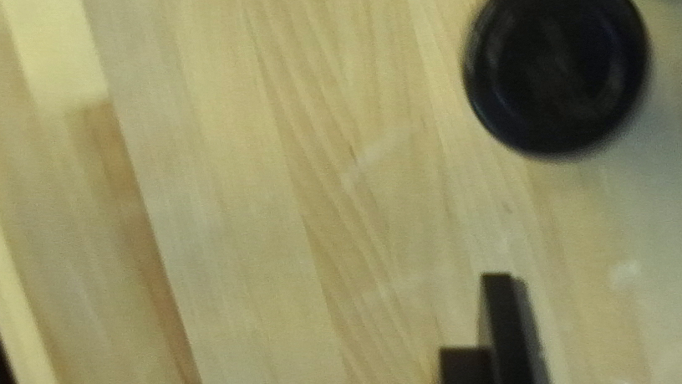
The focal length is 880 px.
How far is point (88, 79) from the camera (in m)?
0.318
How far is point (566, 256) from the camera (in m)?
0.327
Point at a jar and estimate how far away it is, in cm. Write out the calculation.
Location: (556, 64)
Endpoints: (462, 61), (650, 61)
Size in pixels = 650 - 462 = 188 px
Actual size ~ 4.4 cm
Distance from the camera = focal length * actual size / size in pixels = 880 * 4.4 / 188 = 20.6 cm
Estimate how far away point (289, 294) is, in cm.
33.4
